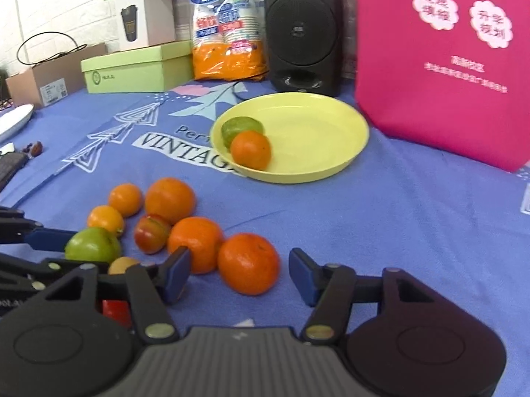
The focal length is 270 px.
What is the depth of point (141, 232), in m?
0.197
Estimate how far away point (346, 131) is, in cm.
31.4
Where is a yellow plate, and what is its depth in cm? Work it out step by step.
Position in the image: (314, 133)
Opposite edges: (210, 138), (368, 138)
Span in pixels = 368 - 210 = 158 px
Actual span ≈ 17.9 cm
Distance = focal length · actual span / span in pixels = 270 · 17.9 / 158 = 30.6 cm
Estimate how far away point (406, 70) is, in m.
0.263
